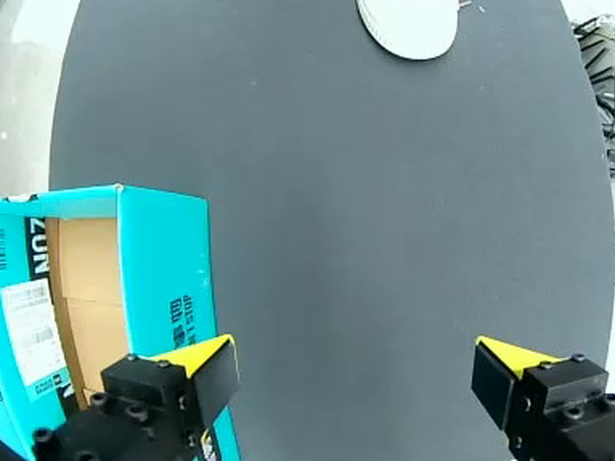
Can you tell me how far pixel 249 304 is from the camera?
326mm

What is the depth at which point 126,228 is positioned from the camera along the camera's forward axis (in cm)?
19.1

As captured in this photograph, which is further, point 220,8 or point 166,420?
point 220,8

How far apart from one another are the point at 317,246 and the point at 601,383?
0.27 meters

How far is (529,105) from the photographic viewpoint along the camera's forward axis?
0.935 ft

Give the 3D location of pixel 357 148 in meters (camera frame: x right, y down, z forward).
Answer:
(0.046, -0.077, 0.309)

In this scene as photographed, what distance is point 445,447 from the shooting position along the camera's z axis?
0.31 m

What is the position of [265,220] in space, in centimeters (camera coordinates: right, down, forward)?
(-4.0, -0.9, 32.1)

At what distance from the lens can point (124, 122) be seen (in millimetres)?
340

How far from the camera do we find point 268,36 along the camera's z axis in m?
0.32

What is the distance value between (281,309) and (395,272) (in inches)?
4.51

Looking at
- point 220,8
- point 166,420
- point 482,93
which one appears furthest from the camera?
point 220,8

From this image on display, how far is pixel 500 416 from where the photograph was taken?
7.8 centimetres

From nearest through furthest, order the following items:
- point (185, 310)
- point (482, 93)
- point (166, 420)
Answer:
point (166, 420) < point (185, 310) < point (482, 93)

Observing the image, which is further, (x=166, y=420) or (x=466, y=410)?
(x=466, y=410)

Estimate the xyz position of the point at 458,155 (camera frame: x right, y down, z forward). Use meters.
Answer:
(0.143, -0.073, 0.297)

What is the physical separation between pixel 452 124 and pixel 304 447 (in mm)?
378

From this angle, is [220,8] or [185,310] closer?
[185,310]

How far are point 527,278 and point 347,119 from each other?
9.59 inches

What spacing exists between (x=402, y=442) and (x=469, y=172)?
0.980 ft

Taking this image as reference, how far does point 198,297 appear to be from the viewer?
29.5 cm

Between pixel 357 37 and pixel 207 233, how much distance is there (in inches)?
9.78

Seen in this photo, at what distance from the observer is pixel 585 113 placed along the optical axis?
0.903 feet
